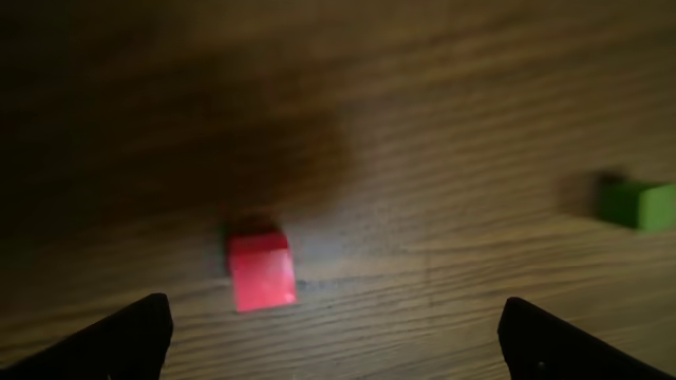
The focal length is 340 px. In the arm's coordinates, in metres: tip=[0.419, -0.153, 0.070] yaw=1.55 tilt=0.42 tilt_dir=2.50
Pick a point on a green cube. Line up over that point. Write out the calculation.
Green cube: at (637, 204)
Where the gripper would land: (294, 240)
Error right in the picture ≈ 0.199 m
Error up in the picture ≈ 0.021 m
Picture right, in the arm's axes = (cos(yaw), sin(yaw)) = (cos(1.55), sin(1.55)) = (0.021, 1.000)
Picture up, in the arm's axes = (-sin(yaw), cos(yaw)) = (-1.000, 0.021)
Move = error right * picture right + error up * picture up = 0.199 * (0.021, 1.000) + 0.021 * (-1.000, 0.021) = (-0.017, 0.199) m
New position = tip + move = (0.419, -0.153) + (-0.017, 0.199) = (0.402, 0.046) m
Length of the move = sqrt((-0.017)^2 + 0.199^2) = 0.200 m
Already lined up (within 0.02 m)? 0.200 >= 0.02, so no
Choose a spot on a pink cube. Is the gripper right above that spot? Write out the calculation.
Pink cube: at (260, 276)
Where the gripper would land: (294, 240)
Error right in the picture ≈ -0.018 m
Error up in the picture ≈ -0.008 m
Picture right, in the arm's axes = (cos(yaw), sin(yaw)) = (cos(1.55), sin(1.55)) = (0.021, 1.000)
Picture up, in the arm's axes = (-sin(yaw), cos(yaw)) = (-1.000, 0.021)
Move = error right * picture right + error up * picture up = -0.018 * (0.021, 1.000) + (-0.008) * (-1.000, 0.021) = (0.008, -0.018) m
New position = tip + move = (0.419, -0.153) + (0.008, -0.018) = (0.427, -0.171) m
Length of the move = sqrt(0.008^2 + (-0.018)^2) = 0.01970 m
Lined up (within 0.02 m)? 0.01970 < 0.02, so yes
